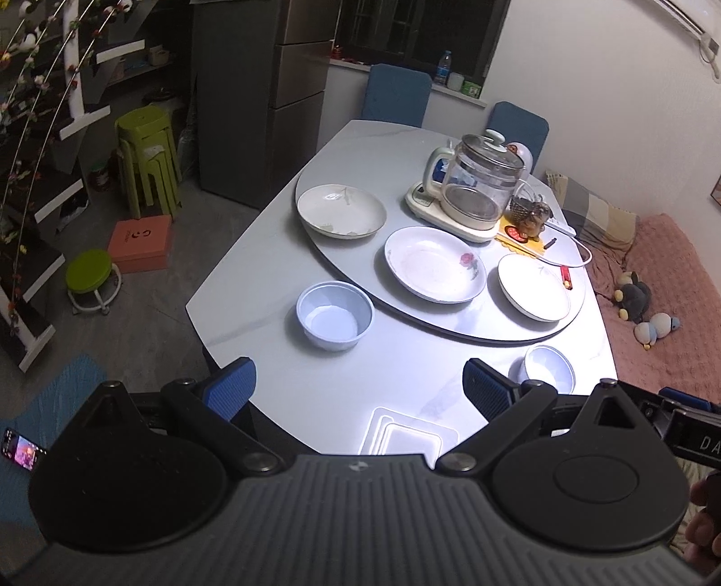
Which is nearer to us in this shot, pixel (185, 59) or pixel (396, 273)?
pixel (396, 273)
Range to pixel (511, 172)?
approx. 0.630 m
Checking: how far is pixel (328, 447) from my camera right now?
approx. 0.408 m
Give the depth of pixel (406, 277) relative to the camera.
approx. 0.612 m
Where along the depth axis is pixel (246, 235), counting from the camera?
approx. 0.666 m
